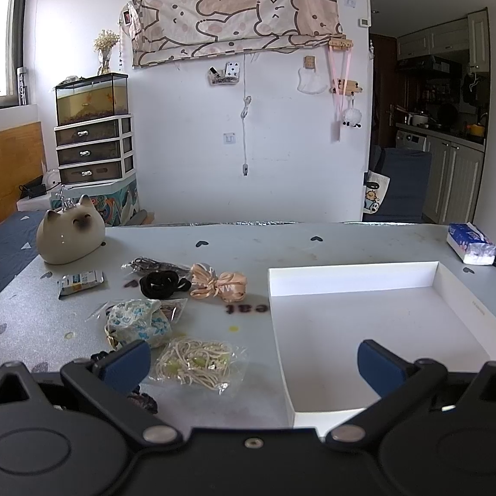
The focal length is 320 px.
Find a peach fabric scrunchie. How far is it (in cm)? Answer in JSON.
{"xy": [229, 286], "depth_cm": 50.6}
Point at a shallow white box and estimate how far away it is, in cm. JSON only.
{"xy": [416, 309], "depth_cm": 47.6}
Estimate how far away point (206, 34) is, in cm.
115.3
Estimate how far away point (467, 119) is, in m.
2.324
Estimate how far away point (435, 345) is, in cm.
40.1
